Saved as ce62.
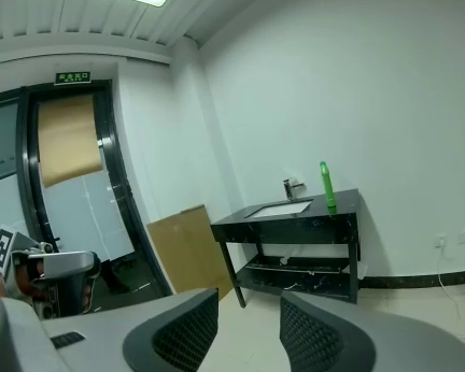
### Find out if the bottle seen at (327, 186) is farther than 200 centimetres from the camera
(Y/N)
N

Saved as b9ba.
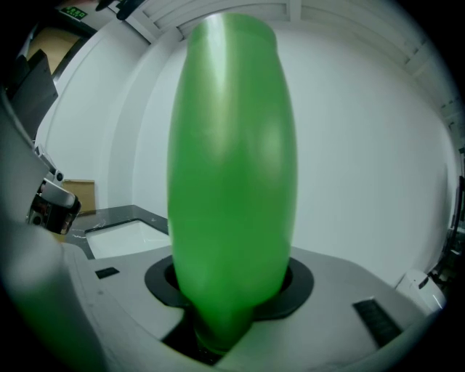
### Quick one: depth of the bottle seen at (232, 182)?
~4.2 centimetres

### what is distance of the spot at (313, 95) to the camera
~35.2 centimetres

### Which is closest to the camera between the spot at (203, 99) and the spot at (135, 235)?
the spot at (203, 99)

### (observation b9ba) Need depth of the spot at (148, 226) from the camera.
~45.3 centimetres

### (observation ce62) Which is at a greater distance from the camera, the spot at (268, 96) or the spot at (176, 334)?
the spot at (268, 96)

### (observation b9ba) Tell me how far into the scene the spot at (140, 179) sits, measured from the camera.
~63.8 centimetres

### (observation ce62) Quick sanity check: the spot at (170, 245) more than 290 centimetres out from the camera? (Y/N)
N

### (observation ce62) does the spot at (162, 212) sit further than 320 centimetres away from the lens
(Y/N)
N

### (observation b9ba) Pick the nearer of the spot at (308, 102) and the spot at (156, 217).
the spot at (308, 102)

